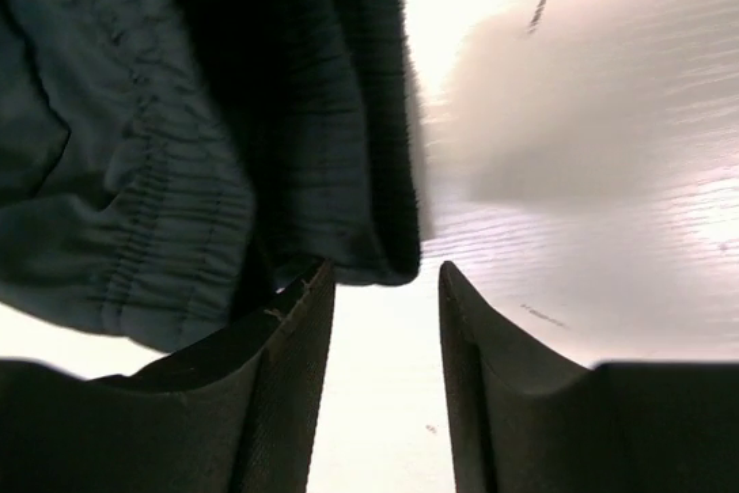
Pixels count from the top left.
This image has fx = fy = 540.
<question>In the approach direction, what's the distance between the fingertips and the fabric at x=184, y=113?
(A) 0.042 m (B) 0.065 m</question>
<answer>A</answer>
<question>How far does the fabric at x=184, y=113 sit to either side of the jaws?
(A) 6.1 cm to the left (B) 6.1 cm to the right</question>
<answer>A</answer>
